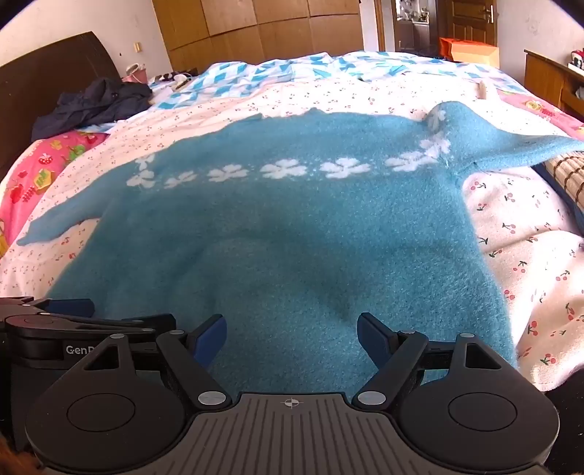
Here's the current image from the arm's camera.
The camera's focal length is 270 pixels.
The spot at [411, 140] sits 30.2 centimeters from the camera.
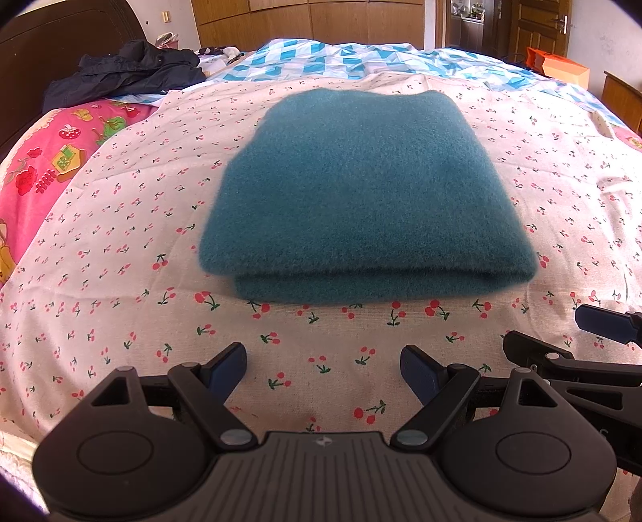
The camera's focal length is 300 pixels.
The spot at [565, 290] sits 18.5 centimeters from the camera.
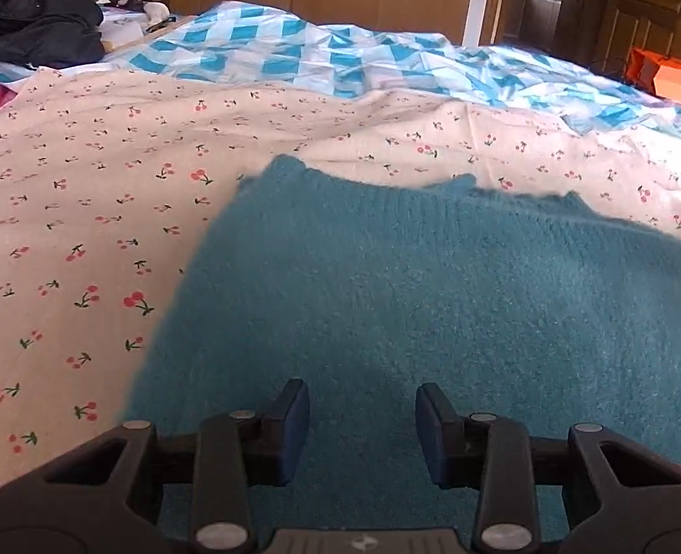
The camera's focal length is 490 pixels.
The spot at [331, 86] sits 60.8 centimeters from the camera.
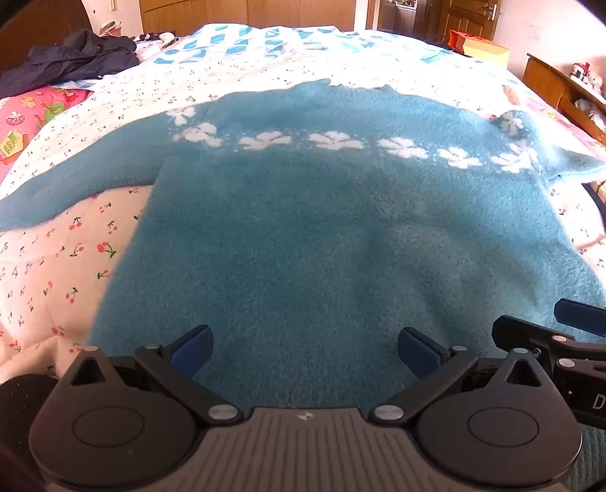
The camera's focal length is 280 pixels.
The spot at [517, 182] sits 24.8 centimeters from the camera.
